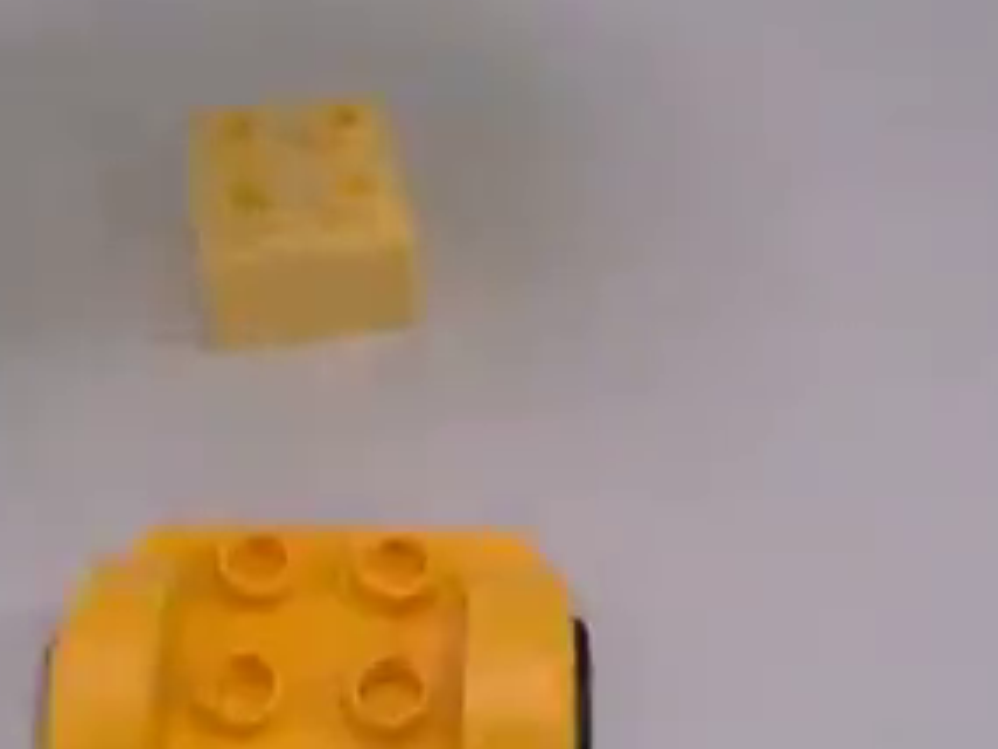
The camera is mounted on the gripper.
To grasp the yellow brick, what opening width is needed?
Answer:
3.3 centimeters
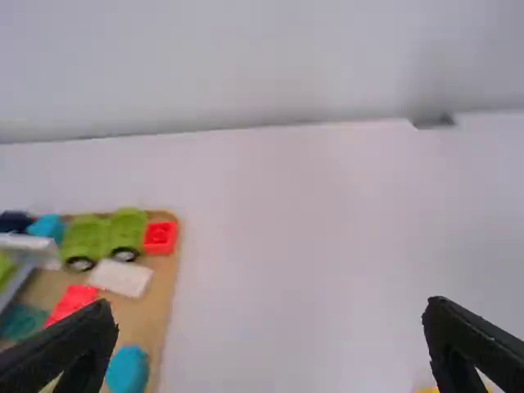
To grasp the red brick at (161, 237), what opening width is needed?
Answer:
3.7 centimeters
